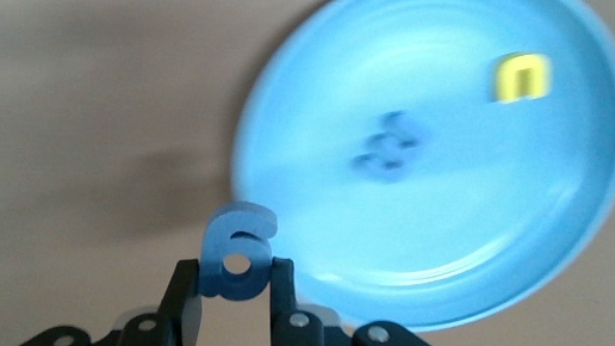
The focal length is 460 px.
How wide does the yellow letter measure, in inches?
1.1
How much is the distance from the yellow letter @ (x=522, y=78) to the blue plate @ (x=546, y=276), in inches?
4.3
